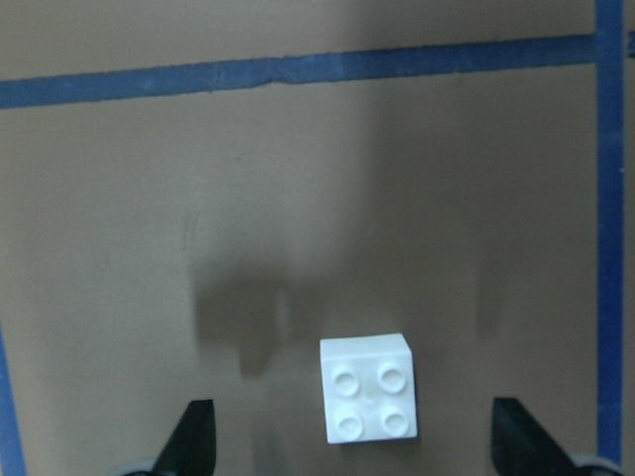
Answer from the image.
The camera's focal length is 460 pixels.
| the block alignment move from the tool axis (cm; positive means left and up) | (-0.4, +1.0) |
